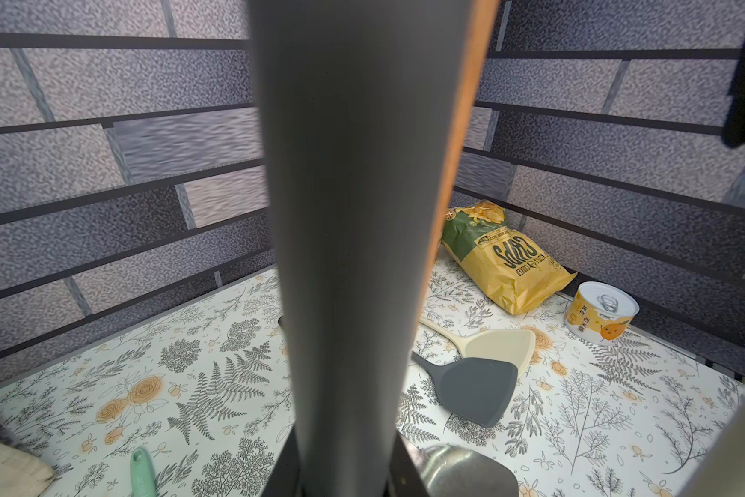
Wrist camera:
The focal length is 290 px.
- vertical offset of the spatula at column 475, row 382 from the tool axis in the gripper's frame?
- 216 mm down.
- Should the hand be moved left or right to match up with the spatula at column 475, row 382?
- Right.
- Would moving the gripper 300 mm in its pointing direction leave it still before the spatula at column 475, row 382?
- No.
